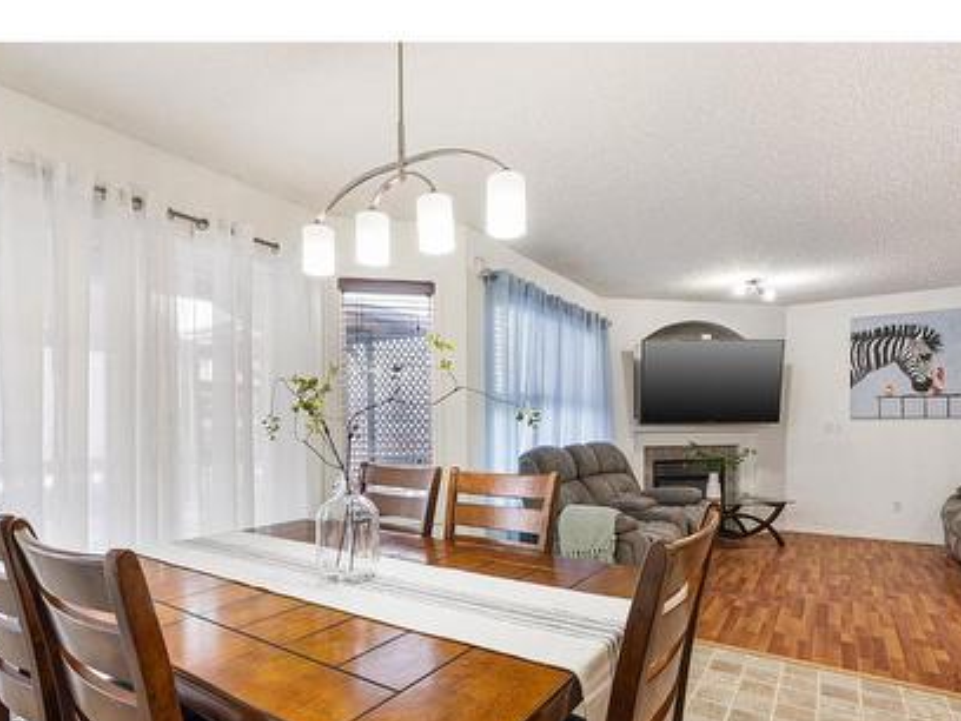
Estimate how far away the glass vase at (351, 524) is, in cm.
150.7
